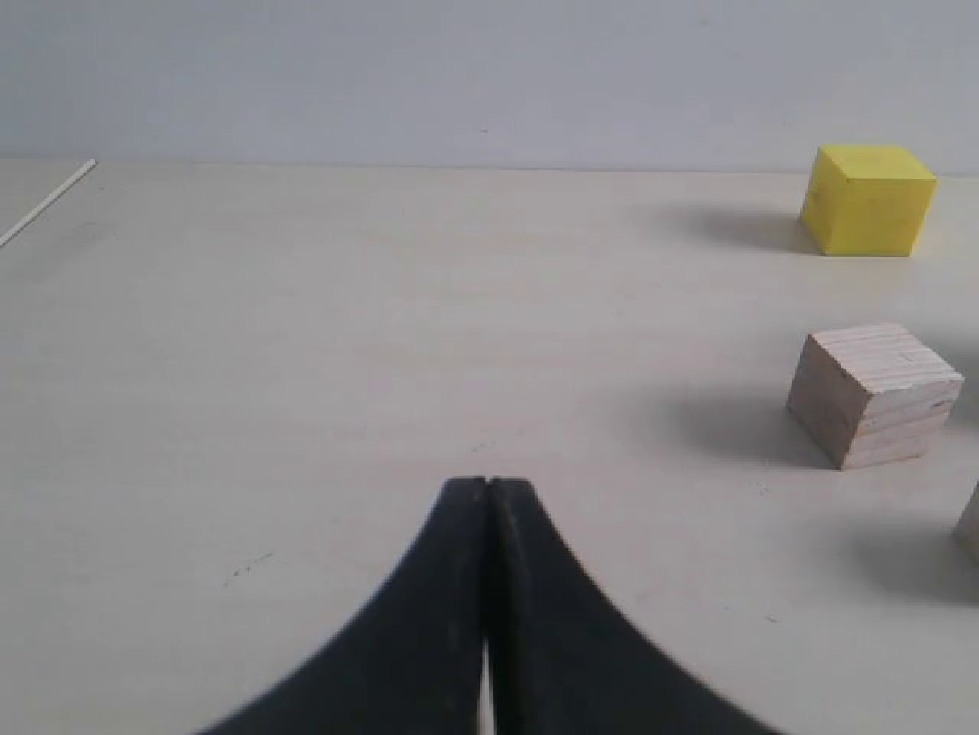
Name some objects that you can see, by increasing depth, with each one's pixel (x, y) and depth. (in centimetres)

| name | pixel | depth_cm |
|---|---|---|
| wooden block | [967, 529] | 32.9 |
| wooden block | [868, 394] | 34.1 |
| yellow cube | [860, 199] | 51.1 |

